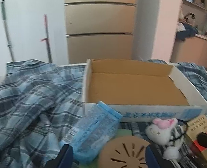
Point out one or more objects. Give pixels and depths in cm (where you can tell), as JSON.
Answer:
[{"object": "blue mesh packet", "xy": [94, 134]}, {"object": "empty cardboard box", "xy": [132, 91], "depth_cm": 31.1}, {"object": "fridge", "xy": [101, 9], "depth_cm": 93.1}]

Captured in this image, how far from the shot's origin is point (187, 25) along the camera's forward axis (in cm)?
118.9

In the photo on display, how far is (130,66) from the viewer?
0.37 meters

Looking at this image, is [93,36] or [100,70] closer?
[100,70]

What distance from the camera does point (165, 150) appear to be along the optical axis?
0.535 ft

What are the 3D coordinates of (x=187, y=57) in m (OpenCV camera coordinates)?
(0.945, -0.341, 1.389)

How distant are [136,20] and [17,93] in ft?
5.17

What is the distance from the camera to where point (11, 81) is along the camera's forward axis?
281 mm

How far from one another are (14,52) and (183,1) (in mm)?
2182

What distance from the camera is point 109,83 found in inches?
13.11

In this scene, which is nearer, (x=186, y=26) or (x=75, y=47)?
(x=75, y=47)

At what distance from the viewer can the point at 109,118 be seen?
0.572 feet

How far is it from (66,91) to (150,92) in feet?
0.62

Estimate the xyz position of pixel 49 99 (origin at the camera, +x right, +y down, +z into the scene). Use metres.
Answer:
(-0.103, 0.026, 0.254)

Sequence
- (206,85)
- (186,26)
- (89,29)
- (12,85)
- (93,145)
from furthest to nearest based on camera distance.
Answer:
(186,26) → (89,29) → (206,85) → (12,85) → (93,145)

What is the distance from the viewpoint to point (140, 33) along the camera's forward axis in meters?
1.47

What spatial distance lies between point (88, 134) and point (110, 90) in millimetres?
162

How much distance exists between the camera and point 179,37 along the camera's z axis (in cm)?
125.2
